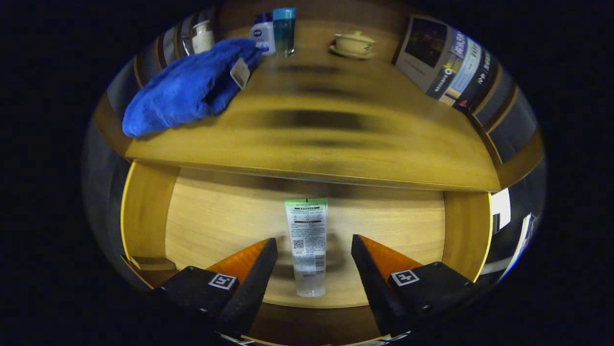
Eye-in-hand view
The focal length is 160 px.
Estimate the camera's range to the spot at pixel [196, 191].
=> Around 21.5 centimeters
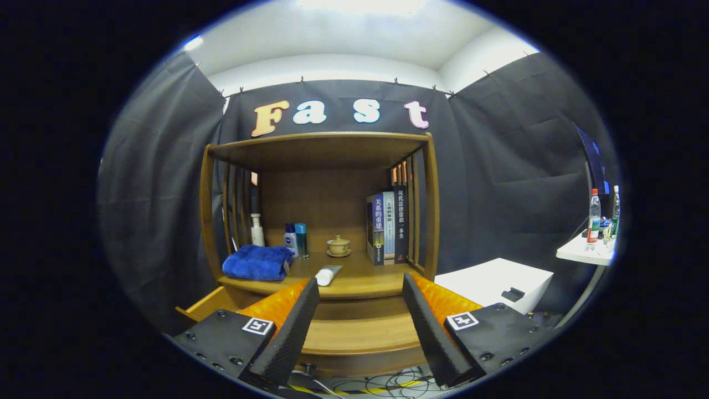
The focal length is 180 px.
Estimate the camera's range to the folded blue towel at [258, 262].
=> Around 39.7 centimeters
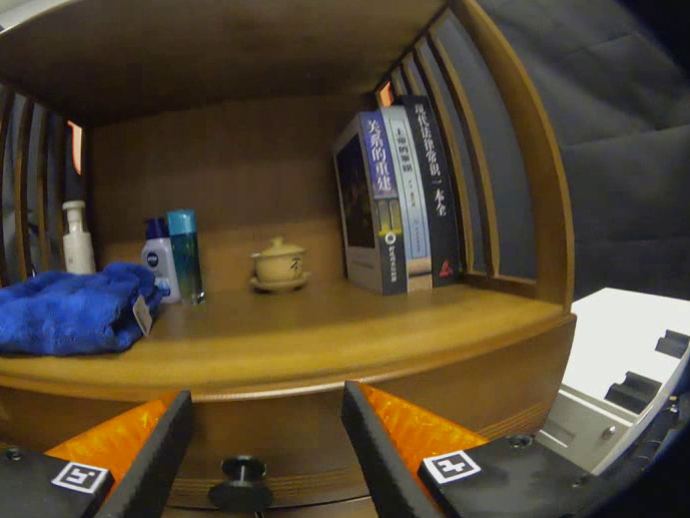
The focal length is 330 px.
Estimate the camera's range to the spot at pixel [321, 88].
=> Around 50.9 centimeters
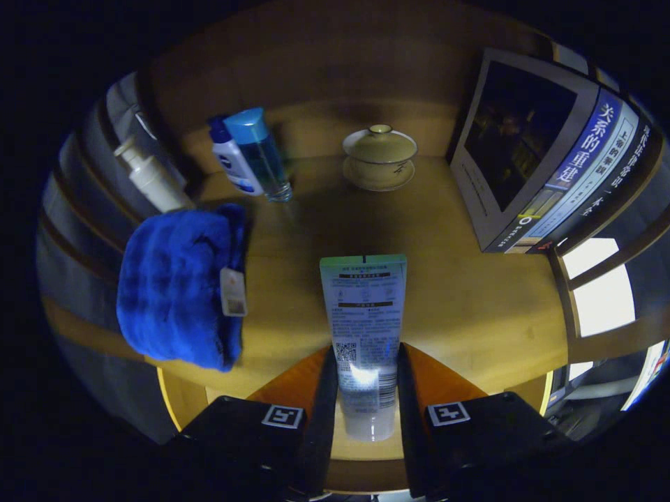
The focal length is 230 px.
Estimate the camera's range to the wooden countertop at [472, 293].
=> Around 20.6 centimeters
